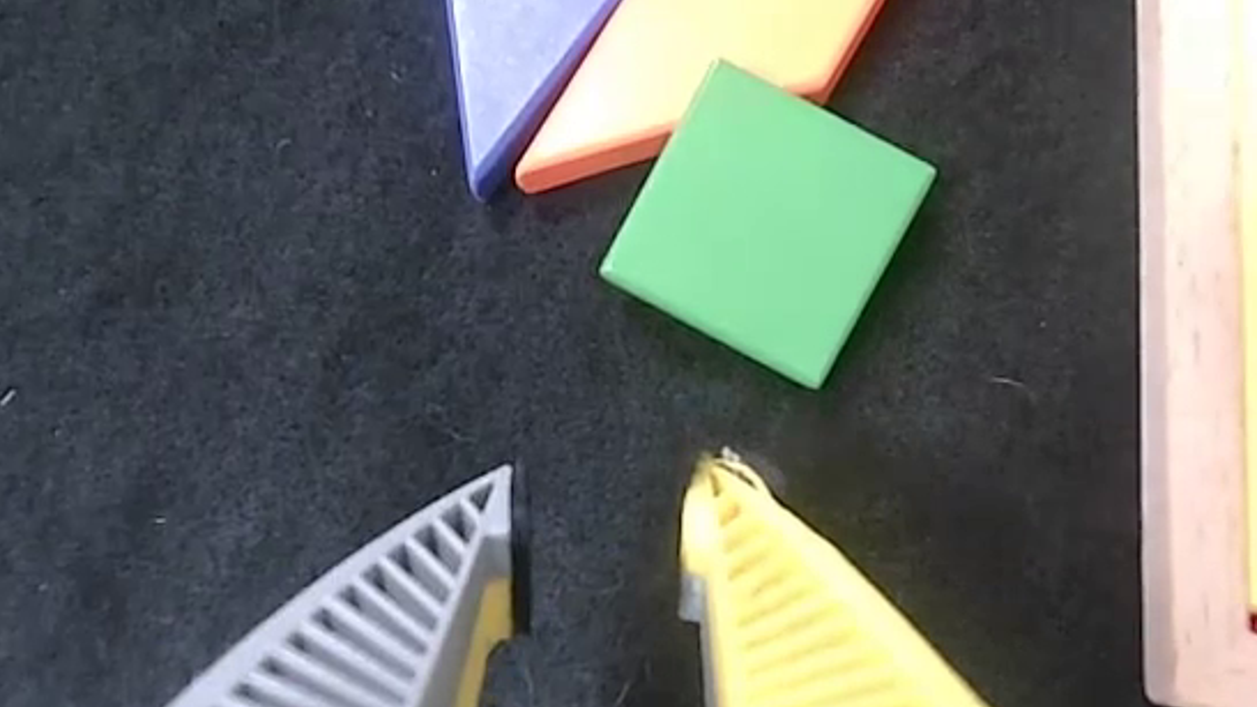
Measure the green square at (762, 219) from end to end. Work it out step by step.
Real span ≈ 3.5 cm
Endpoints: (656, 162), (877, 282)
Span in the image = √((877 − 656)² + (282 − 162)²) = 251 px
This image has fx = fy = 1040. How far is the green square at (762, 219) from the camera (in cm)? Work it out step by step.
Distance from the camera = focal length × real span / span in the image = 1040 × 3.5 / 251 = 14.5 cm
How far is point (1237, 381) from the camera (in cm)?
14.1
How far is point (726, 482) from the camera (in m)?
0.131
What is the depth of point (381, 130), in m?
0.169
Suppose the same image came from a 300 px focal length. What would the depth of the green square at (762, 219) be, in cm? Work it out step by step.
Distance from the camera = focal length × real span / span in the image = 300 × 3.5 / 251 = 4.2 cm
